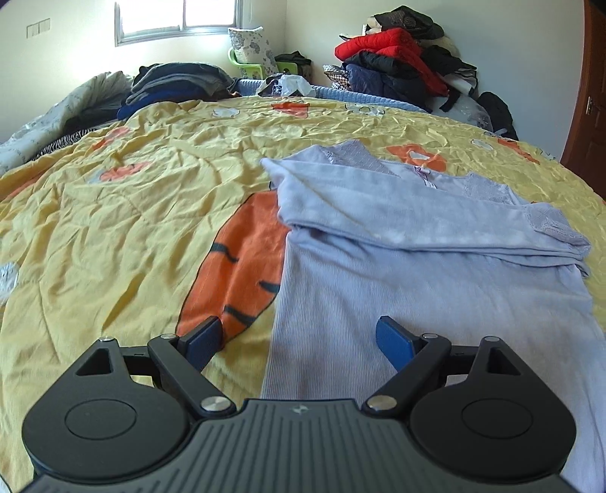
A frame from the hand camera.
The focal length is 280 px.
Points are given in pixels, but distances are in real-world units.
What is the direct line distance between pixel (469,139) and pixel (265,117)? Answer: 450 millimeters
Where along the depth axis is pixel (121,196), counting from the camera? Answer: 265 millimeters
Which of these is closer to the viewer: pixel (438,310) or pixel (261,118)? Answer: pixel (438,310)
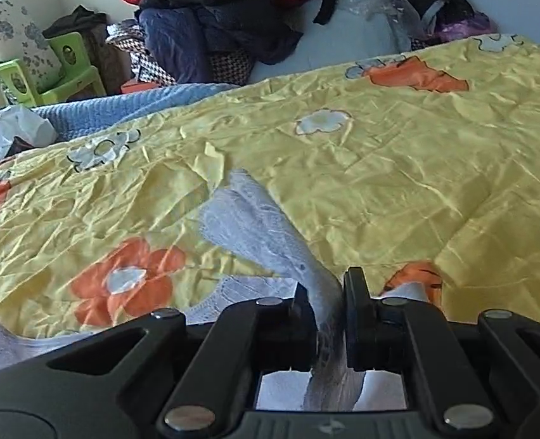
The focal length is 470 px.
What is the direct line distance between pixel (538,245) and pixel (464,203)? Answer: 71 millimeters
Where along the depth axis is pixel (357,176), counting from the camera? Answer: 401 millimeters
Which of these is closer to the viewer: pixel (449,363) or pixel (92,77)? Answer: pixel (449,363)
